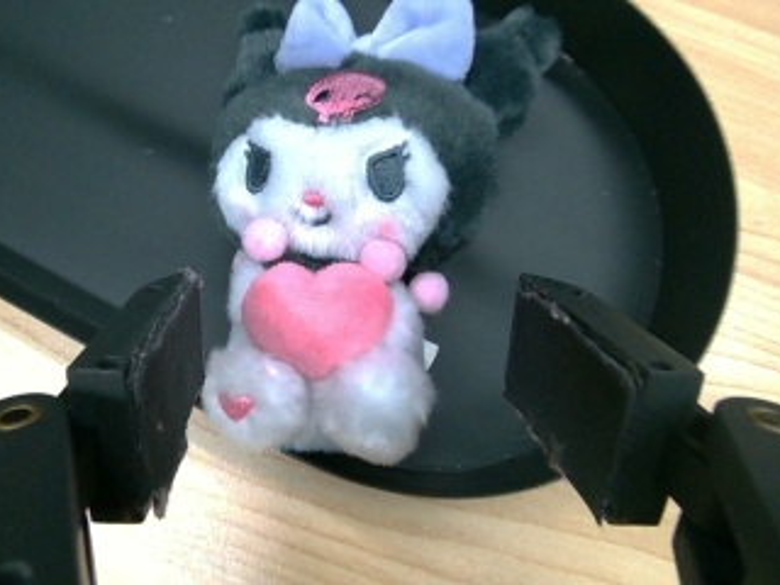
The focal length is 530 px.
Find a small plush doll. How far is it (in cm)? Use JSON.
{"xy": [366, 118], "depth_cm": 12.4}
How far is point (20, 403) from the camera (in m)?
0.068
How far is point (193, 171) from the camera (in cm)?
17.0
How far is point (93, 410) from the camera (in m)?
0.069
